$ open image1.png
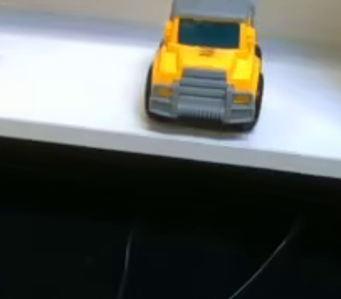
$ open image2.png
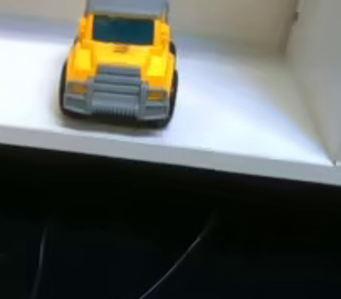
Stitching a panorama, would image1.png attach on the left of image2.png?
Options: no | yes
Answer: yes
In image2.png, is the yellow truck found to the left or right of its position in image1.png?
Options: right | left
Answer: left
